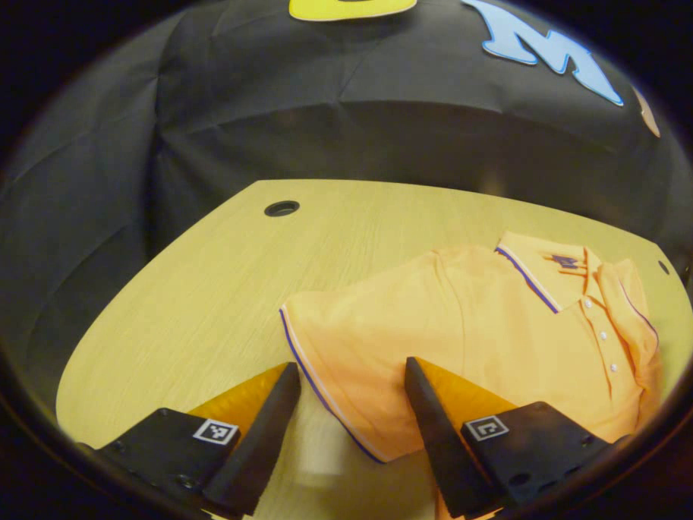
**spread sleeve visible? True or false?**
True

